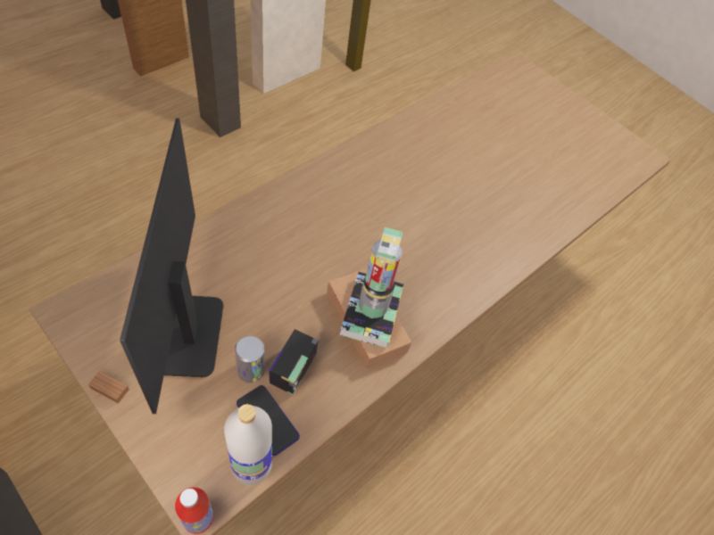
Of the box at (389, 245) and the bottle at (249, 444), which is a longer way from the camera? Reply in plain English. It would be the box.
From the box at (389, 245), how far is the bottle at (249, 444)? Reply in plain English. ~0.48 metres
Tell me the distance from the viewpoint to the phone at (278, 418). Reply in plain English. 1.38 metres.
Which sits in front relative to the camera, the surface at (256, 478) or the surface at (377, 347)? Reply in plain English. The surface at (256, 478) is nearer the lens.
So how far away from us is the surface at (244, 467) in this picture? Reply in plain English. I'd estimate 1.19 metres.
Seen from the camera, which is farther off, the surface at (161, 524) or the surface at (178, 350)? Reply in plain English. Looks like the surface at (161, 524).
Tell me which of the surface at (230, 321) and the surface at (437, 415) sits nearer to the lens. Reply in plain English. The surface at (230, 321) sits closer.
